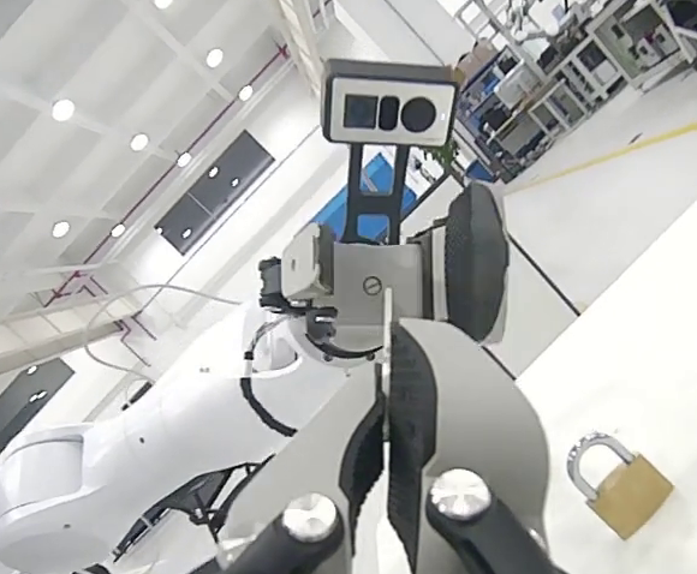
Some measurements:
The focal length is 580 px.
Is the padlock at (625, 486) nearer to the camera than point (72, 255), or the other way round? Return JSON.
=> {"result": "padlock at (625, 486)"}
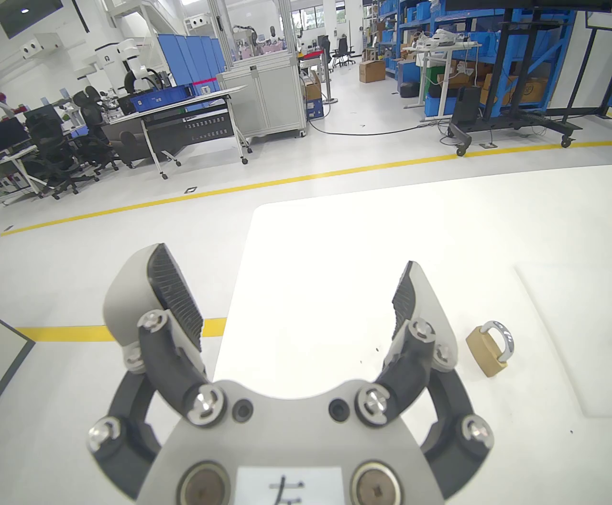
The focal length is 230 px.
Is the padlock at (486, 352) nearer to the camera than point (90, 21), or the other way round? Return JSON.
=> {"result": "padlock at (486, 352)"}
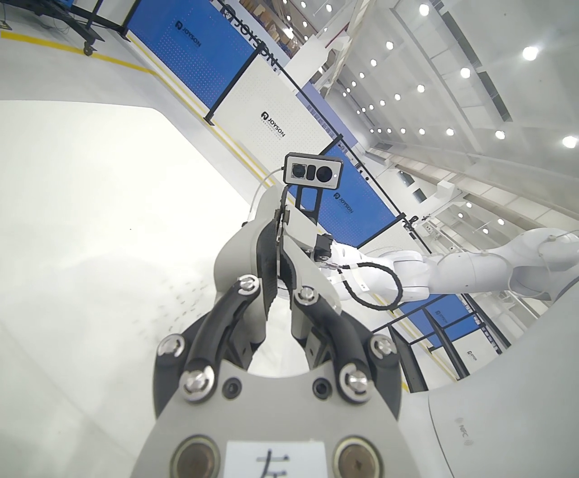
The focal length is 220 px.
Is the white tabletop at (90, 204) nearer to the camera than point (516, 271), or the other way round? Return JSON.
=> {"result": "white tabletop at (90, 204)"}
